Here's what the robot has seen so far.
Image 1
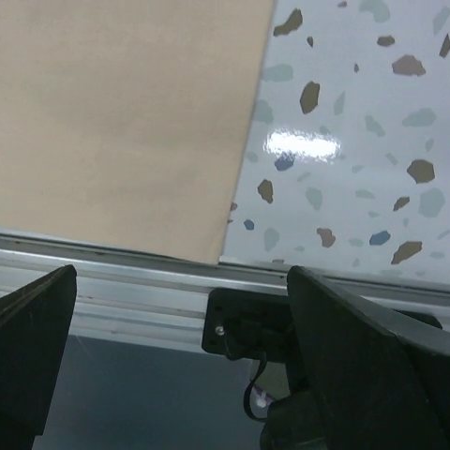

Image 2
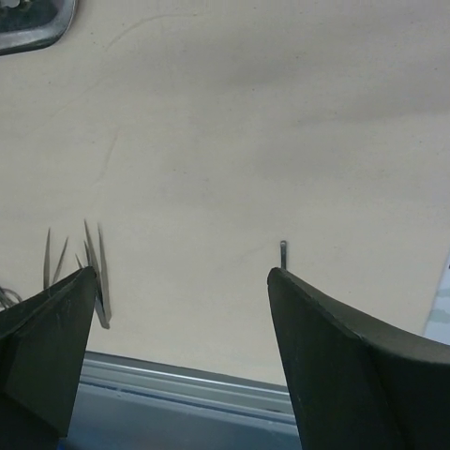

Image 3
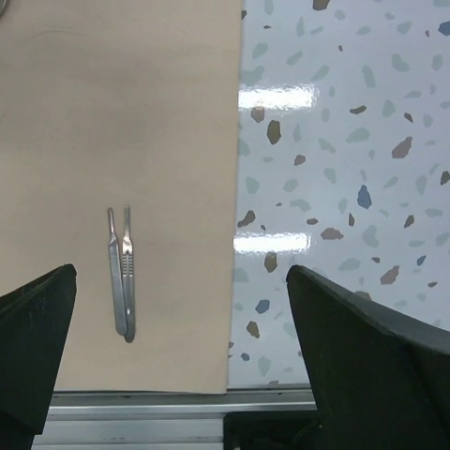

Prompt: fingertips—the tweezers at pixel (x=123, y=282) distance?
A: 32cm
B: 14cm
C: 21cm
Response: C

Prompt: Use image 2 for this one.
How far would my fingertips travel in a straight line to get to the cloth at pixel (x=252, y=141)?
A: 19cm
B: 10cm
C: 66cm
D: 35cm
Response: B

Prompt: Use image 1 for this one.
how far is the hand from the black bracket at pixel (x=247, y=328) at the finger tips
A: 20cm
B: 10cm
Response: A

